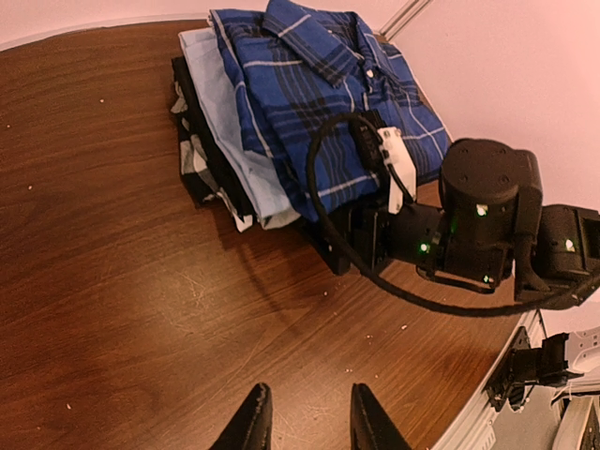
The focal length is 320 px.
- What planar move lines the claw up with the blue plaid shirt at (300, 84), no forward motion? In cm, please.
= left: 0.9, up: 10.0
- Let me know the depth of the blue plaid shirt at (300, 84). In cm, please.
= 24.4
